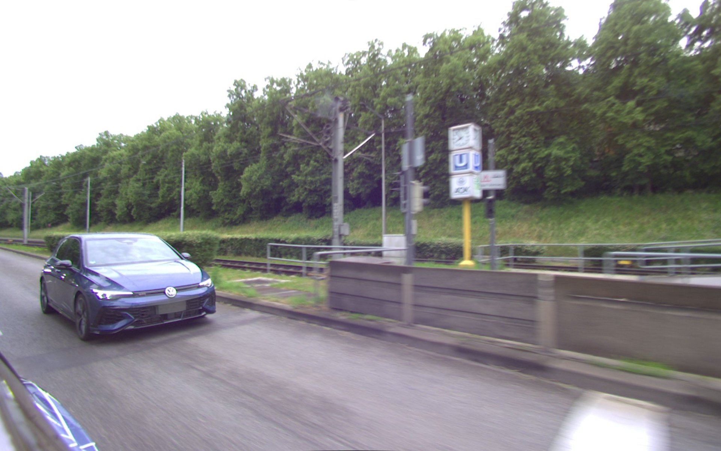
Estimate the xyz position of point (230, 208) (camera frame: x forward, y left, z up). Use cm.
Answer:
(4685, 1552, 189)

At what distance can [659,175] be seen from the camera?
3171 centimetres

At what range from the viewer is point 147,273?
20.3ft

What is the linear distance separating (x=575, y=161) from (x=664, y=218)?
19.9ft

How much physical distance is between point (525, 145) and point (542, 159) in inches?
69.9

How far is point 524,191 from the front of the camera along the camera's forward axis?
28893 mm

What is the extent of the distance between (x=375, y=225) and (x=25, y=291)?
86.0 feet

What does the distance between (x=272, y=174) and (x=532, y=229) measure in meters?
28.3

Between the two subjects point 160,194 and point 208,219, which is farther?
point 160,194

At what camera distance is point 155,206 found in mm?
58360

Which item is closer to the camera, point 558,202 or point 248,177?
point 558,202

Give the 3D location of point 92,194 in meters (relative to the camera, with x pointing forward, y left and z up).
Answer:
(70.11, 49.00, 5.48)

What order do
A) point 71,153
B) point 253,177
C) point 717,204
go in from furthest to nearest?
point 71,153 → point 253,177 → point 717,204

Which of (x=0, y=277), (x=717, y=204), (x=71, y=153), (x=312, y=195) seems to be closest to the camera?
(x=0, y=277)

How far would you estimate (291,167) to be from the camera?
41.0m

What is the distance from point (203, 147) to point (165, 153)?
17075 mm

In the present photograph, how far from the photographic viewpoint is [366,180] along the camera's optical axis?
36.2 metres

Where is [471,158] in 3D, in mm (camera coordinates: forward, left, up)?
(12219, -3798, 2090)

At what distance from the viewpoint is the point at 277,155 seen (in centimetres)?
4280

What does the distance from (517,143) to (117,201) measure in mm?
60790

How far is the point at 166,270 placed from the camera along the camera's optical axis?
255 inches

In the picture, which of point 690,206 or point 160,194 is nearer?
point 690,206

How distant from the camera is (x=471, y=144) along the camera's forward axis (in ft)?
40.3
